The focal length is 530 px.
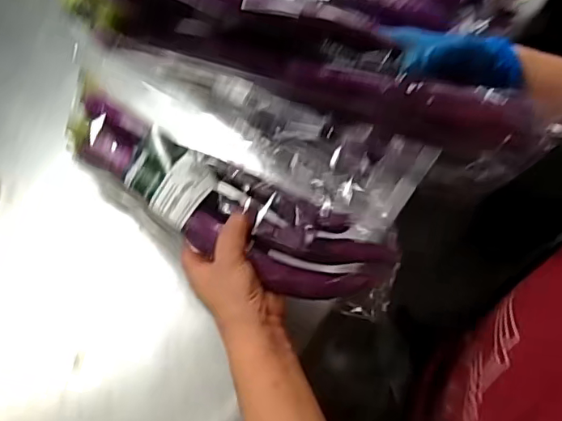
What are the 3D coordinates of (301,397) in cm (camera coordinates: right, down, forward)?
(1.5, 13.6, 38.8)

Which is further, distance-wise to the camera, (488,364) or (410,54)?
(410,54)

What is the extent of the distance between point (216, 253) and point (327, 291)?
0.321 ft

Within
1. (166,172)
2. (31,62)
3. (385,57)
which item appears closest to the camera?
(385,57)

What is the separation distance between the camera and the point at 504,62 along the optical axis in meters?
0.41

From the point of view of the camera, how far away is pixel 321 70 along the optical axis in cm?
36.5

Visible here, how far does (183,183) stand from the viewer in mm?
458

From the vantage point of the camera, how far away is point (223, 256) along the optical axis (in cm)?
42.5

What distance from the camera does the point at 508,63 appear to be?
1.333ft

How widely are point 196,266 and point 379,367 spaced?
0.88 metres

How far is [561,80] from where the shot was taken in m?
0.42

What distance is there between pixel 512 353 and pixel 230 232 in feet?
0.74

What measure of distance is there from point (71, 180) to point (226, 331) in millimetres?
341

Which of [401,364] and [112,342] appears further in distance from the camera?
[401,364]

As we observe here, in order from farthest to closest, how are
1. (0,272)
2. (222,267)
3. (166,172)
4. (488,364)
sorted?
(0,272), (166,172), (222,267), (488,364)

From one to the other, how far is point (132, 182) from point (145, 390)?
0.21 metres

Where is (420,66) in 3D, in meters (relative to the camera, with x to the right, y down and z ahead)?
(0.095, -0.098, 0.363)

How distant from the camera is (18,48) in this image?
26.84 inches

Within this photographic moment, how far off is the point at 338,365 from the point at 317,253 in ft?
2.64

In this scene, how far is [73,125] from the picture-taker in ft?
1.70

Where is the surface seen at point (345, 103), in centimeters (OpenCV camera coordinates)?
(4.5, -7.6, 37.5)

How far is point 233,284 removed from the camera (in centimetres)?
41.7

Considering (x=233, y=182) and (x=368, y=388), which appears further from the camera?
(x=368, y=388)
